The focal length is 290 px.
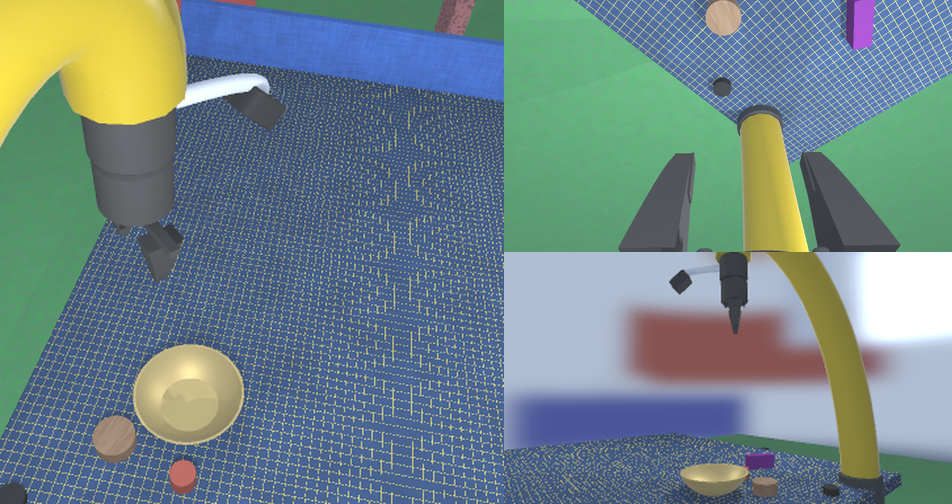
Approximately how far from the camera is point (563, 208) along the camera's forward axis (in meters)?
2.094

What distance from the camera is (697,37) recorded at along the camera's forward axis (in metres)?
0.453

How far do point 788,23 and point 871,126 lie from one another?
4.331ft

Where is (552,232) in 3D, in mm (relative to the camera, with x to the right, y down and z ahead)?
(-1417, 854, 2323)

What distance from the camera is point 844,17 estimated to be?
43.3 cm

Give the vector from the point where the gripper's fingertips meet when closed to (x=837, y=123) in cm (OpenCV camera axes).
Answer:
(20.9, -2.2, 43.5)

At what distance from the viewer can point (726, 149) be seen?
167.2cm

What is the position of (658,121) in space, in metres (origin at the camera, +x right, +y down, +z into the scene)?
(-0.372, -0.024, 1.526)

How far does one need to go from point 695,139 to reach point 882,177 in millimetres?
1227

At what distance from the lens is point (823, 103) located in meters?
0.544

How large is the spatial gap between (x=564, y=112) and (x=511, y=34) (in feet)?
1.403

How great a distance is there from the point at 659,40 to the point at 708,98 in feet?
0.444

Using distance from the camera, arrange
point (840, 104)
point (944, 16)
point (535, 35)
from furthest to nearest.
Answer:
point (535, 35) → point (840, 104) → point (944, 16)

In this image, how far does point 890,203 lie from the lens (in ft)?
6.786

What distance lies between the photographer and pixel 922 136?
1.615m

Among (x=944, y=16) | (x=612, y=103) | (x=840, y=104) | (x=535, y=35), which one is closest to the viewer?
(x=944, y=16)

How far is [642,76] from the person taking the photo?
1.336m

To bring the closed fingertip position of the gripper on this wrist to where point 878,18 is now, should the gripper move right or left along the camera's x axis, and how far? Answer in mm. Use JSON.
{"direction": "right", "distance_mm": 216}

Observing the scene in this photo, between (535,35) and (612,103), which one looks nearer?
(535,35)

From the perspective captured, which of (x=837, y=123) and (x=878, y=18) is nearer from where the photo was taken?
(x=878, y=18)

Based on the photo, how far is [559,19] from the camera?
1.156 meters

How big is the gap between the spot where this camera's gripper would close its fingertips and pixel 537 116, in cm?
168.7

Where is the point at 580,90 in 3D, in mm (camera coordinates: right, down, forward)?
(-708, -173, 1387)

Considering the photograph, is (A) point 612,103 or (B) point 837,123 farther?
(A) point 612,103

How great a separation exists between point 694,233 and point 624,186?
769 mm

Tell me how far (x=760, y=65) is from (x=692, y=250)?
243.8 centimetres
